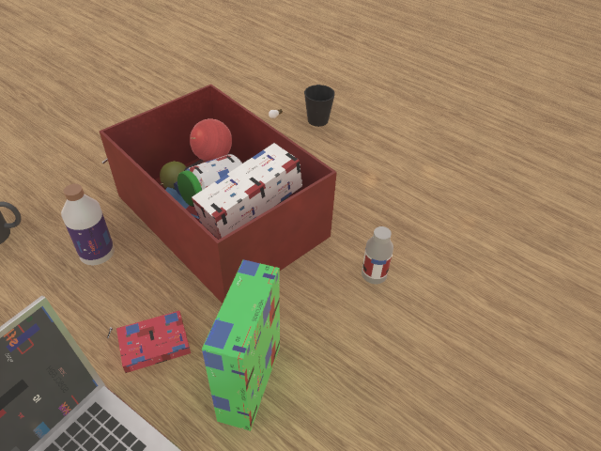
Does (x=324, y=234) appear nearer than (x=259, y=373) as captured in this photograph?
No

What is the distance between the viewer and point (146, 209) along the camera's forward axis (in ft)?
3.320

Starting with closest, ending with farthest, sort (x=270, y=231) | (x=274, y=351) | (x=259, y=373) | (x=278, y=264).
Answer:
1. (x=259, y=373)
2. (x=274, y=351)
3. (x=270, y=231)
4. (x=278, y=264)

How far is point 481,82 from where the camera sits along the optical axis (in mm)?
1482

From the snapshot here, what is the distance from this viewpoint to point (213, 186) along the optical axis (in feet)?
2.971

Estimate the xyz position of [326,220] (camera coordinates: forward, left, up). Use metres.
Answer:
(1.010, -0.049, 0.010)

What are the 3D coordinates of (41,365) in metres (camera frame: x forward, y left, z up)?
(0.722, 0.354, -0.192)

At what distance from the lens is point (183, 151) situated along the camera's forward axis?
1174mm

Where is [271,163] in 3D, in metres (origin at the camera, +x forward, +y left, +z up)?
(0.931, 0.051, 0.110)

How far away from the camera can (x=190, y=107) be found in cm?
111.7

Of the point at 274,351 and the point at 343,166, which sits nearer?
the point at 274,351

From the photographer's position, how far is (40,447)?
0.748 metres

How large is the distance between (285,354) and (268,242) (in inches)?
7.49

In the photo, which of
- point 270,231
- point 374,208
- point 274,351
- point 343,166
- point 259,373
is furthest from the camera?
point 343,166

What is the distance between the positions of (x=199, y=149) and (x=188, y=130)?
0.157 m

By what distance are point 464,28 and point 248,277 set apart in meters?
1.358

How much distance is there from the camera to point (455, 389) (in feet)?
2.749

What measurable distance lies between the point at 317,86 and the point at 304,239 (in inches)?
19.01

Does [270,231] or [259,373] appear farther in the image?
[270,231]

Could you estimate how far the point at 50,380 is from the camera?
738mm

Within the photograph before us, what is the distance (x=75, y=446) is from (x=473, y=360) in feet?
2.055

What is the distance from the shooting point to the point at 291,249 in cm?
98.0

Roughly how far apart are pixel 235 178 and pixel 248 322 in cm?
32.2
